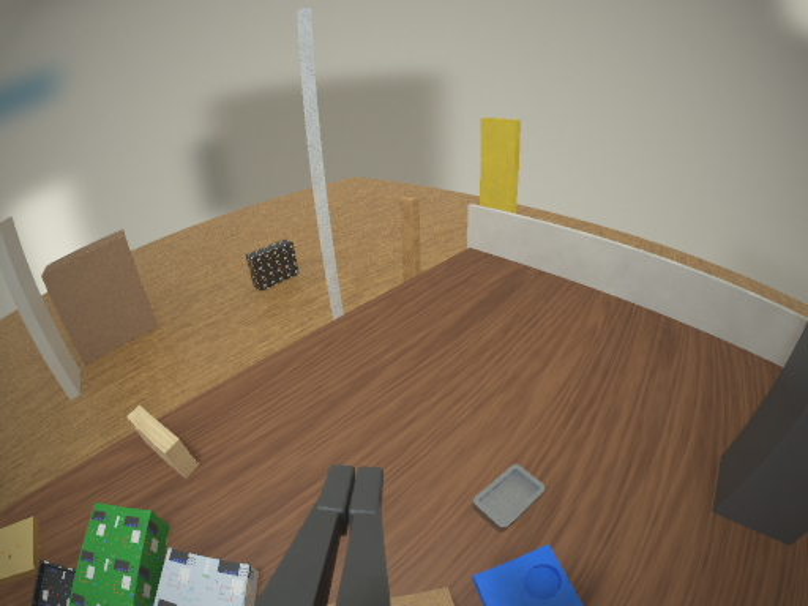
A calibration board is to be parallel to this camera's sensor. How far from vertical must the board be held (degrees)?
31°
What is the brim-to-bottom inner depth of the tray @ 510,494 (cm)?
1.1 cm
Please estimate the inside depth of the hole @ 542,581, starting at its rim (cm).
1.2 cm
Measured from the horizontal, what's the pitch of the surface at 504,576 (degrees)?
0°
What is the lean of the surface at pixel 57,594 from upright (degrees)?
90°
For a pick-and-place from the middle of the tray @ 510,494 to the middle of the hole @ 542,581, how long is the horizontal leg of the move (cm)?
12.5 cm
